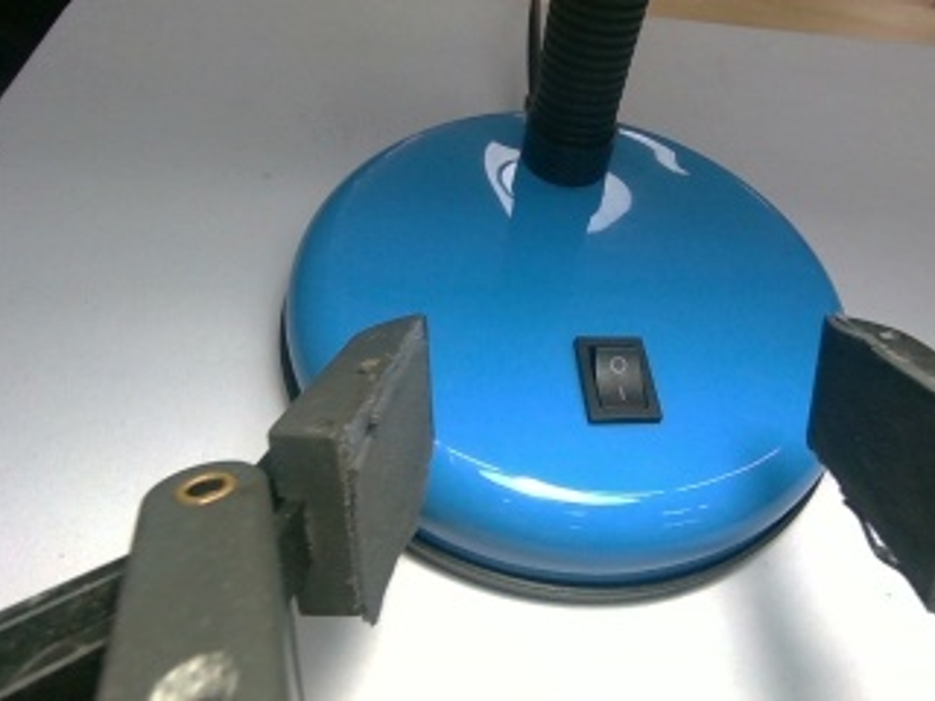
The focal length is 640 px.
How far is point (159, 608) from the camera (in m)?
0.049
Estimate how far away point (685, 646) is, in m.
0.127
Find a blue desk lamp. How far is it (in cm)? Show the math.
Position in the image: (620, 290)
Opposite edges: (426, 132), (735, 561)
Span in pixels = sqrt((735 - 426)^2 + (561 - 132)^2) = 529 px
Physical span ≈ 13.4 cm
Distance from the camera = focal length * physical span / span in pixels = 640 * 13.4 / 529 = 16.2 cm
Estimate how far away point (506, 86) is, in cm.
24.3
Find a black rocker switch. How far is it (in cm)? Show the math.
Position in the image: (615, 378)
Opposite edges: (582, 386), (651, 373)
Span in pixels = sqrt((651 - 582)^2 + (386 - 373)^2) = 70 px
Physical span ≈ 1.5 cm
Distance from the camera = focal length * physical span / span in pixels = 640 * 1.5 / 70 = 13.7 cm
